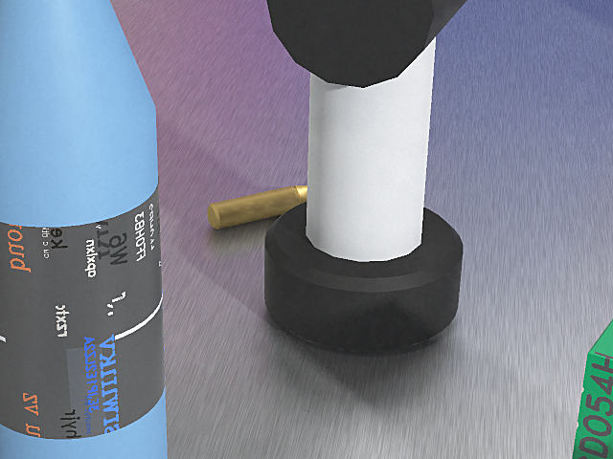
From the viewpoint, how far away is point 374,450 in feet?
1.540

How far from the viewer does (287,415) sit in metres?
0.487

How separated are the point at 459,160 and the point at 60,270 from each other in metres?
0.356

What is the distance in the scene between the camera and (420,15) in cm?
45.6

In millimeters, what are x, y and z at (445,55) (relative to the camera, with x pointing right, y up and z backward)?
(90, 112, -838)

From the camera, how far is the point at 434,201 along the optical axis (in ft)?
2.135

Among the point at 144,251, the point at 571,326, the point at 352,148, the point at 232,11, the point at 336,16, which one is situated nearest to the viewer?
the point at 144,251

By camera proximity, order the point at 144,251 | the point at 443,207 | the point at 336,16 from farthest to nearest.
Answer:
the point at 443,207
the point at 336,16
the point at 144,251

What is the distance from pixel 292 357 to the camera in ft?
1.714

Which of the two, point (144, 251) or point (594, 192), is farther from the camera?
point (594, 192)

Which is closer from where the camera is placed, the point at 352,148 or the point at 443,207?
the point at 352,148

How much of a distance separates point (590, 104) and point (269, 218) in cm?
24.3

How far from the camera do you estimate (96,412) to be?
40.4cm

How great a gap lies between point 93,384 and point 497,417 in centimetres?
16.6

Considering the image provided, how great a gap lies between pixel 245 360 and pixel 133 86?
17.4cm

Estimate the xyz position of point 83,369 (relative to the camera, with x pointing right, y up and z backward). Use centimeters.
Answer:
(-6.8, -4.3, -39.5)

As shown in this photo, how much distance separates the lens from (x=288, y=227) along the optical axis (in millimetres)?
547

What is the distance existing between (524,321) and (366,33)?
0.155m

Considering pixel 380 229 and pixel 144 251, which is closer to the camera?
pixel 144 251

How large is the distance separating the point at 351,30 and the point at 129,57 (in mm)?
115

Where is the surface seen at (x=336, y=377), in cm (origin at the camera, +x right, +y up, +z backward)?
(1.2, -5.8, -51.1)

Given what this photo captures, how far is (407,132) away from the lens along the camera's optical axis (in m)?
0.501

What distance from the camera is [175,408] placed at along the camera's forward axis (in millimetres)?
489
